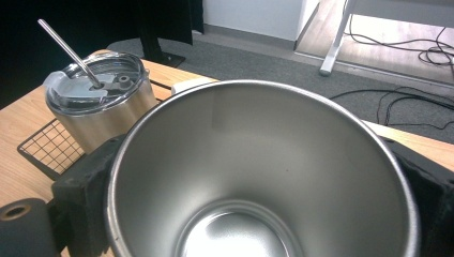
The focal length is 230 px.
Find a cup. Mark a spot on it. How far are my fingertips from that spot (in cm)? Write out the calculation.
Where the fingertips would meet: at (245, 141), depth ≈ 11.2 cm
Cup: at (268, 161), depth ≈ 10.3 cm
Forward = object depth − fingertip depth = 10.3 − 11.2 = -0.9 cm
Right of the fingertips ≈ 0.9 cm
Down from the fingertips ≈ 0.8 cm
Straight-line distance = √(forward² + right² + down²) = √((-0.9)² + 0.9² + 0.8²) = 1.5 cm
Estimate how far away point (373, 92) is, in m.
1.383
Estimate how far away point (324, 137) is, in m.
0.086
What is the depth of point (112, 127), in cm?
19.9
